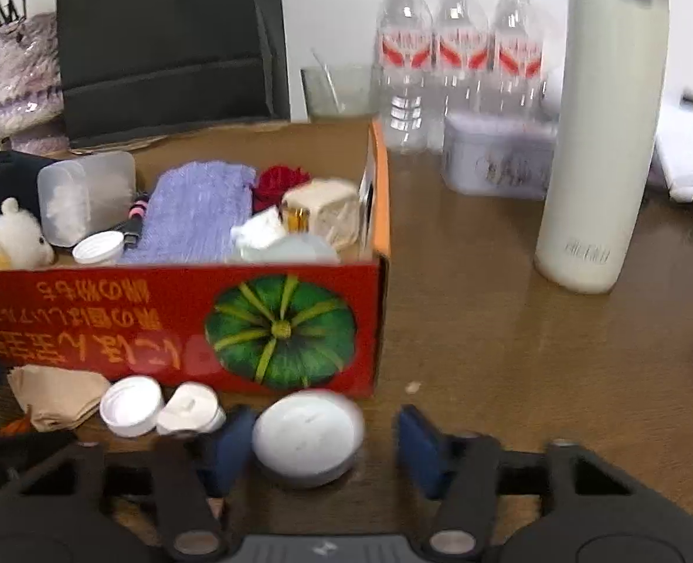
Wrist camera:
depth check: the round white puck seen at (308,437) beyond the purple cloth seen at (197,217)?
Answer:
No.
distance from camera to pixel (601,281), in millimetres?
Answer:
About 244mm.
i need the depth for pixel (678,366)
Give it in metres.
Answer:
About 0.190m.
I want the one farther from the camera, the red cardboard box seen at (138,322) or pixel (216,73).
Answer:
Pixel (216,73).
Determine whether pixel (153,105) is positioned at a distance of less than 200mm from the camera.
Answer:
No.
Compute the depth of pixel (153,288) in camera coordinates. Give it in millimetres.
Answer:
About 152mm.
